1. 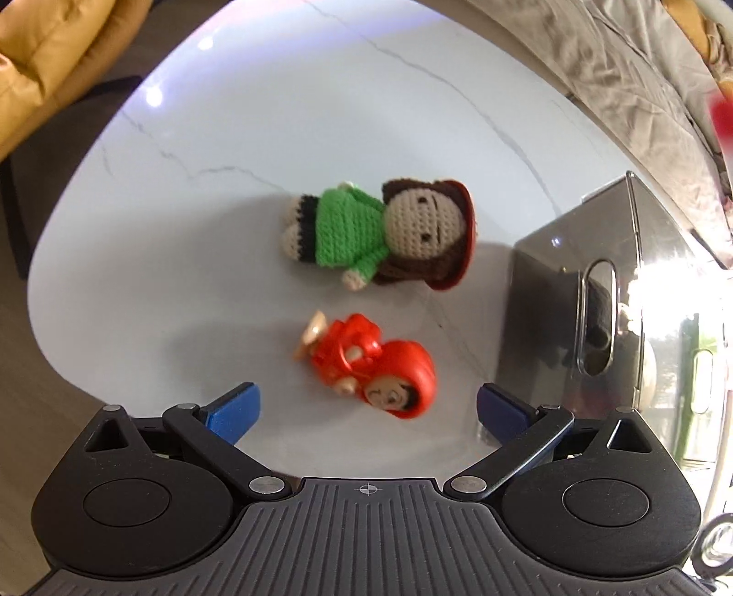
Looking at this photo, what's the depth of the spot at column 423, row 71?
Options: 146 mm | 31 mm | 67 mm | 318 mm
318 mm
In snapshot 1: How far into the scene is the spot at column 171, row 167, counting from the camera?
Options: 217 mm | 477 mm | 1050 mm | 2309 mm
217 mm
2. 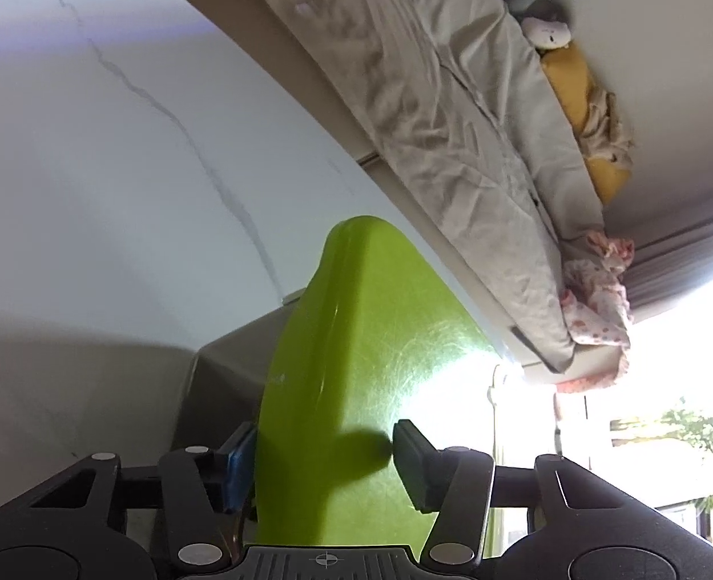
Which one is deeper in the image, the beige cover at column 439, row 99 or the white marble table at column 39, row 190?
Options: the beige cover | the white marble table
the beige cover
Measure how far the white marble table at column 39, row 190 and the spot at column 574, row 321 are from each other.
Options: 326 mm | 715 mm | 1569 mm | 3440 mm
1569 mm
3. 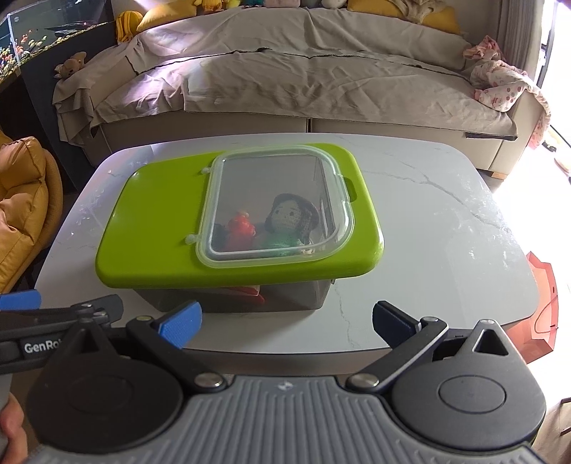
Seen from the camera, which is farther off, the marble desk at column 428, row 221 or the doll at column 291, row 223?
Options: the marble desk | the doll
the marble desk
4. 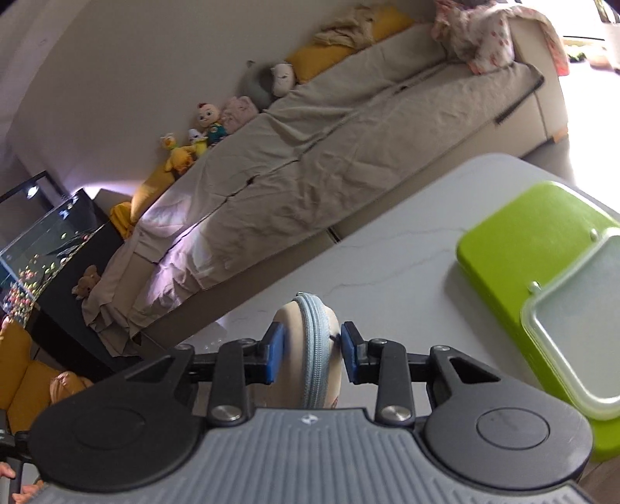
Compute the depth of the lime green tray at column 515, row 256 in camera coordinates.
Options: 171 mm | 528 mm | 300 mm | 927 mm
300 mm
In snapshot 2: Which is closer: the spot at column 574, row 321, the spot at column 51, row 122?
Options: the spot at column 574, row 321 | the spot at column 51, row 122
the spot at column 51, row 122
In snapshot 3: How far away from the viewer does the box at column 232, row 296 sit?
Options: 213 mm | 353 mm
353 mm
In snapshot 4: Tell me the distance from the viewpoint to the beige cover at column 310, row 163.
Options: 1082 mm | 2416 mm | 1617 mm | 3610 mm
1082 mm
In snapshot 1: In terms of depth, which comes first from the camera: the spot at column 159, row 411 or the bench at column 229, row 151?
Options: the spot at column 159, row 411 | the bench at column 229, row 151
the spot at column 159, row 411
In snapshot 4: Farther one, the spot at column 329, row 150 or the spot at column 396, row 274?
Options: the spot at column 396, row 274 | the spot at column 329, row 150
the spot at column 329, row 150
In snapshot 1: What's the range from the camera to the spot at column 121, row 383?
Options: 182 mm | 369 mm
182 mm
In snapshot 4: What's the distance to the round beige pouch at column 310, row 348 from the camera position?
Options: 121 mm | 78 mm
121 mm
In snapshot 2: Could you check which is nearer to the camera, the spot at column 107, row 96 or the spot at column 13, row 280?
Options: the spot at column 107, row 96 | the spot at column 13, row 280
the spot at column 13, row 280
